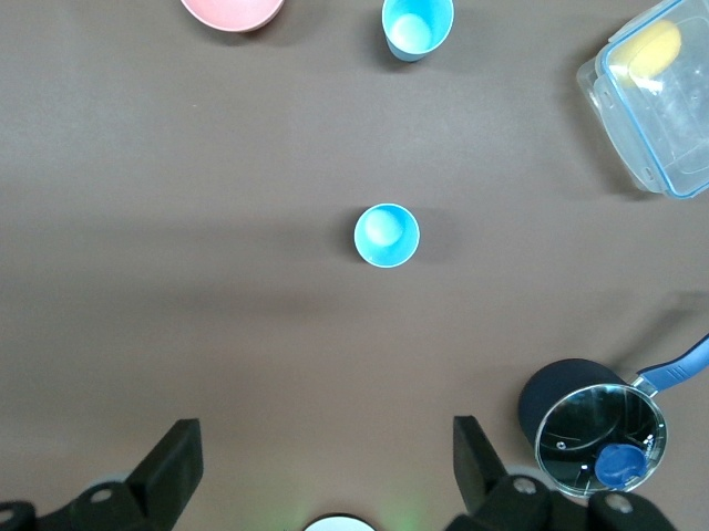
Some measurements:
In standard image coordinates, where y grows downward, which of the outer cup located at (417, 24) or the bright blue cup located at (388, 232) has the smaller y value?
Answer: The outer cup
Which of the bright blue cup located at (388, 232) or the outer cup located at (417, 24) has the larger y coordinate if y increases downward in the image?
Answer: The bright blue cup
